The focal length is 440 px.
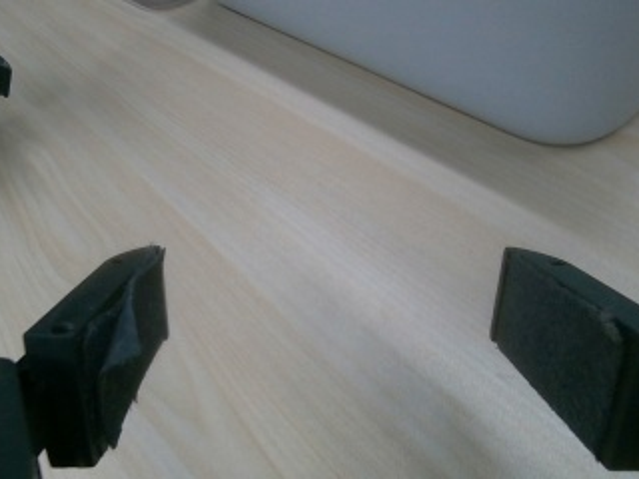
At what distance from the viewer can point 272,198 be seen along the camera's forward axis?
20.0 cm

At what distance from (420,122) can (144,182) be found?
143 mm

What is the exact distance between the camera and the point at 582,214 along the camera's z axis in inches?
6.58

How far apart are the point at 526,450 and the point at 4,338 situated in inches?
8.24

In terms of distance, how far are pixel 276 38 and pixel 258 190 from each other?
12.5 centimetres

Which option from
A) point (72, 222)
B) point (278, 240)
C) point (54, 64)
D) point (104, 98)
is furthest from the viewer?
point (54, 64)

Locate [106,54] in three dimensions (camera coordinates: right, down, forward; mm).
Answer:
(-156, -136, 307)

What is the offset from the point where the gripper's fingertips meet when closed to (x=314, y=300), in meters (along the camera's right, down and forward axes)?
(-0.003, 0.017, 0.055)

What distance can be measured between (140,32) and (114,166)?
140 millimetres

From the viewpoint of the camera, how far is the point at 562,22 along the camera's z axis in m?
0.140

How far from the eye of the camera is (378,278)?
16.8 cm

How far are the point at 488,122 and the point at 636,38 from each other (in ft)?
0.210

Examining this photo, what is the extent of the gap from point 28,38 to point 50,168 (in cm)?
18.6

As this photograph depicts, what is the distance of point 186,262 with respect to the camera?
0.189 m

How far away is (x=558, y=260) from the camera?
0.089 m

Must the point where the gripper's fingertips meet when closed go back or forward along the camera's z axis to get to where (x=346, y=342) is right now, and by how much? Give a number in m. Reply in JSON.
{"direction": "forward", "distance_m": 0.044}

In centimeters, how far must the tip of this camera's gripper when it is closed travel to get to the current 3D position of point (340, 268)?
6.1

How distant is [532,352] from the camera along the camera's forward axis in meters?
0.088

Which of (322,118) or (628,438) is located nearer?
(628,438)

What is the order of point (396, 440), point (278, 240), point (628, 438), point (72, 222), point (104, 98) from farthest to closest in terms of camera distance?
point (104, 98)
point (72, 222)
point (278, 240)
point (396, 440)
point (628, 438)

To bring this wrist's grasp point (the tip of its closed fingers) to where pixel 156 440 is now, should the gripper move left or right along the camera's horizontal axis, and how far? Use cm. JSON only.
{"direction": "left", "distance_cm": 5.8}

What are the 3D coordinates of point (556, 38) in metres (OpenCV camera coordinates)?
(0.076, -0.065, 0.145)

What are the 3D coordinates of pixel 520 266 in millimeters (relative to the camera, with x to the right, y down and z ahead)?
(41, 5, 91)

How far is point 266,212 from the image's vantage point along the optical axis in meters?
0.196

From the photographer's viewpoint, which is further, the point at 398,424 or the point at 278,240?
the point at 278,240

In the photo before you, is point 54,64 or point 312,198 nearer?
point 312,198

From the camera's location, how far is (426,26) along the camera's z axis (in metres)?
0.180
